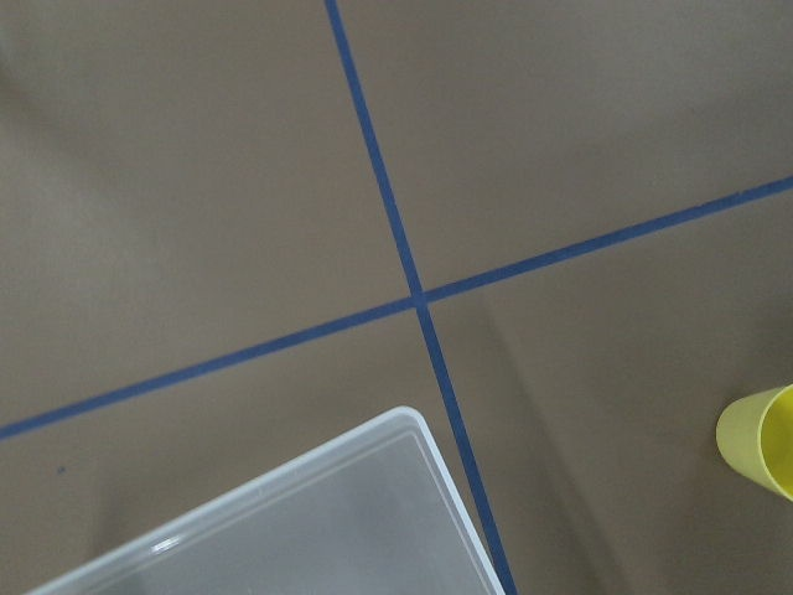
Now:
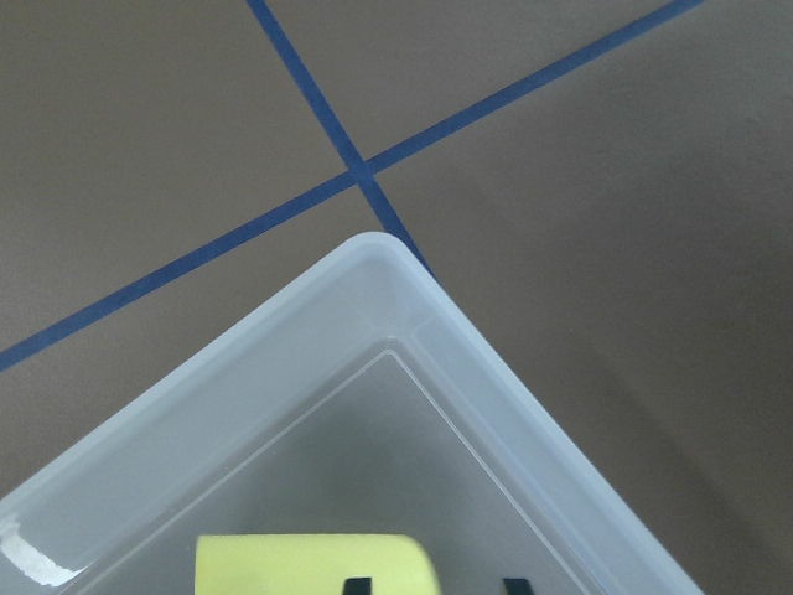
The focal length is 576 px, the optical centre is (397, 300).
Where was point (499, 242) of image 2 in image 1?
[502, 375]
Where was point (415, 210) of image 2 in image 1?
[450, 337]
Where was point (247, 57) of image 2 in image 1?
[356, 187]
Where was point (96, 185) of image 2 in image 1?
[237, 265]
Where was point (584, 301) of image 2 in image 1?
[548, 432]
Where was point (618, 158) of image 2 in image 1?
[603, 332]
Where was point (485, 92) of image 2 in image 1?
[521, 256]
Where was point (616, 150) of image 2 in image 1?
[603, 326]
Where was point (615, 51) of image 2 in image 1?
[626, 245]
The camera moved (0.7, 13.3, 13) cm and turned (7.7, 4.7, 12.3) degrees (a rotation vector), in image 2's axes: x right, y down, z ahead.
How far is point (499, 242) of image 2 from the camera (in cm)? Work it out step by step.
Match in image 1: (502, 375)
Lens distortion: small
Corrected for the turn = (502, 375) rotated by (-7.7, -4.7, -12.3) degrees = (478, 434)
Parallax in y = 434 - 242 = 192 px
Pixels from centre = 434 - 300 = 134 px
Depth = (focal length * move down - pixels from centre * move ahead) / parallax = (576 * 13.3 - 134 * 13) / 192 = (7660.8 - 1742) / 192 = 5918.8 / 192 = 30.8 cm
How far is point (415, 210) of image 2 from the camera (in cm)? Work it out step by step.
Match in image 1: (450, 337)
Lens distortion: small
Corrected for the turn = (450, 337) rotated by (-7.7, -4.7, -12.3) degrees = (418, 408)
Parallax in y = 408 - 210 = 198 px
Pixels from centre = 408 - 300 = 108 px
Depth = (focal length * move down - pixels from centre * move ahead) / parallax = (576 * 13.3 - 108 * 13) / 198 = (7660.8 - 1404) / 198 = 6256.8 / 198 = 31.6 cm
